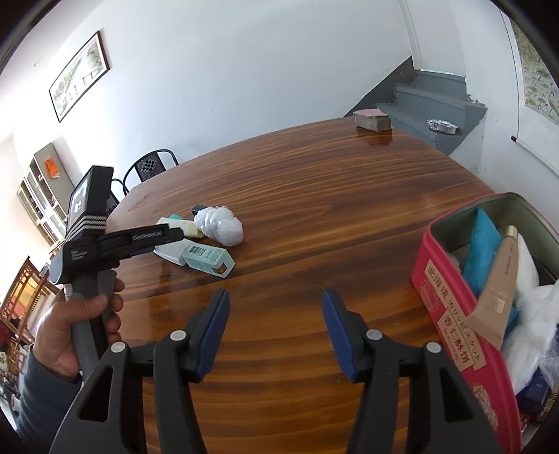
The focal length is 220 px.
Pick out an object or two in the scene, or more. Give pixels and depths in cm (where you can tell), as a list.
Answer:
- brown block (372,121): 46.0 cm
- pale teal carton (208,258): 23.3 cm
- beige tube (500,286)
- teal cloth (482,251)
- red tin box (451,307): 10.8 cm

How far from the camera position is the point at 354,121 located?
0.585 meters

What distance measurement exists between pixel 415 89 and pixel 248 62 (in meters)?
1.351

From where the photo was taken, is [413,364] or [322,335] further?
[322,335]

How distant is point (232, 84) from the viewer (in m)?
1.429

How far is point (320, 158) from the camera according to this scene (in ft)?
1.345

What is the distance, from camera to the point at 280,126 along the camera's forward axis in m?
1.689

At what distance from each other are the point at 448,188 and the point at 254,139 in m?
0.593

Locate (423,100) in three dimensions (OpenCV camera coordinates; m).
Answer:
(1.055, -0.997, 1.014)

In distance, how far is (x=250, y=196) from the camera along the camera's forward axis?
14.27 inches

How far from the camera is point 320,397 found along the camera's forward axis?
0.123m

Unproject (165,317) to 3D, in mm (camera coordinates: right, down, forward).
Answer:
(-128, 90, 215)

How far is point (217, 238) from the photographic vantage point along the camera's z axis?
0.890 feet

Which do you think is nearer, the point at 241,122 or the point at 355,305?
the point at 355,305

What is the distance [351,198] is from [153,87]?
210.4 centimetres

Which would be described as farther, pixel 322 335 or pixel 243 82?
pixel 243 82

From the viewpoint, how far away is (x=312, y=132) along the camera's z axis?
22.57 inches

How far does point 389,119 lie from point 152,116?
6.640 feet
